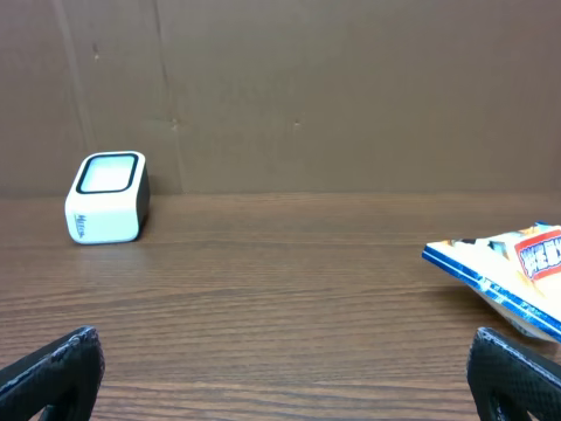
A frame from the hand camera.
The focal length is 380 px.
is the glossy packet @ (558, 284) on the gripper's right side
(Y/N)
Y
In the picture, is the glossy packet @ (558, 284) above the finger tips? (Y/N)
Y
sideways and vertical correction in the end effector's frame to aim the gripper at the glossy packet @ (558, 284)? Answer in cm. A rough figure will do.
26 cm to the right; 15 cm down
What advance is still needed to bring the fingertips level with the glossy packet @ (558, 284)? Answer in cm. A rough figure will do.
around 23 cm
